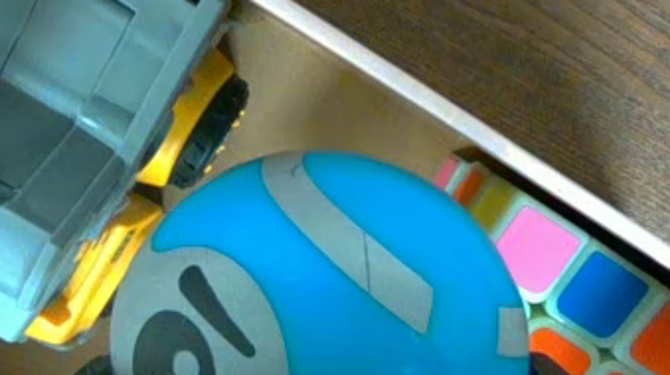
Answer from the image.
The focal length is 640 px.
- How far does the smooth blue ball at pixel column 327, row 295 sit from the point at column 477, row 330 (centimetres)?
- About 1.9 cm apart.
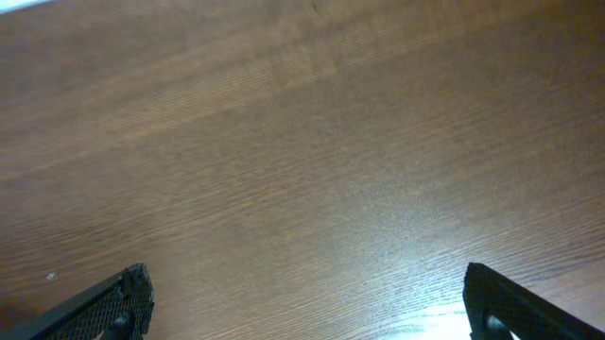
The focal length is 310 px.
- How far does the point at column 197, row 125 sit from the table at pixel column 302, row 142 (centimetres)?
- About 10.3 cm apart.
